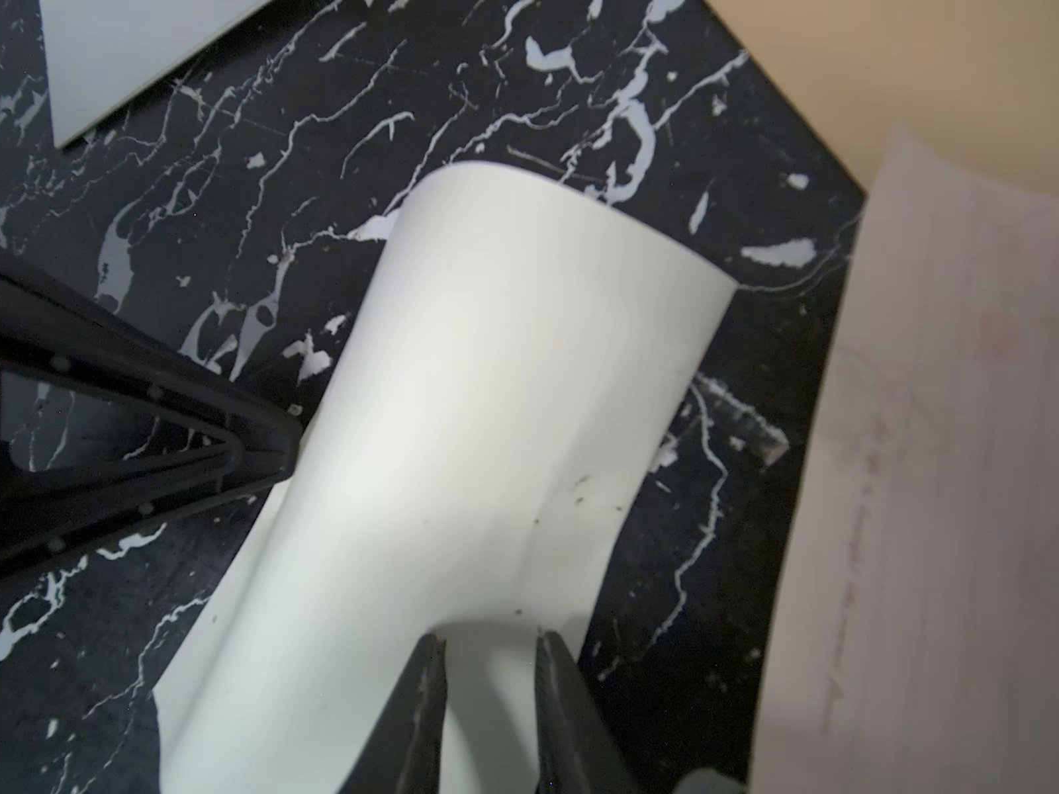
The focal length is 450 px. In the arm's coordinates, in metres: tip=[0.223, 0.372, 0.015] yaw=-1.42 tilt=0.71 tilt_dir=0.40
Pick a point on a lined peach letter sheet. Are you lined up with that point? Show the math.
Lined peach letter sheet: at (958, 654)
Where the gripper would land if lowered vertically: (494, 655)
Offset right in the picture ≈ 0.087 m
Offset up in the picture ≈ 0.005 m
Picture right, in the arm's axes = (cos(yaw), sin(yaw)) = (cos(-1.42), sin(-1.42)) = (0.150, -0.989)
Picture up, in the arm's axes = (-sin(yaw), cos(yaw)) = (0.989, 0.150)
Move = offset right × picture right + offset up × picture up = 0.087 × (0.150, -0.989) + 0.005 × (0.989, 0.150) = (0.018, -0.085) m
New position = tip + move = (0.223, 0.372) + (0.018, -0.085) = (0.241, 0.287) m
Length of the move = √(0.018² + (-0.085)²) = 0.087 m
Lined up (within 0.02 m)? 0.087 ≥ 0.02, so no
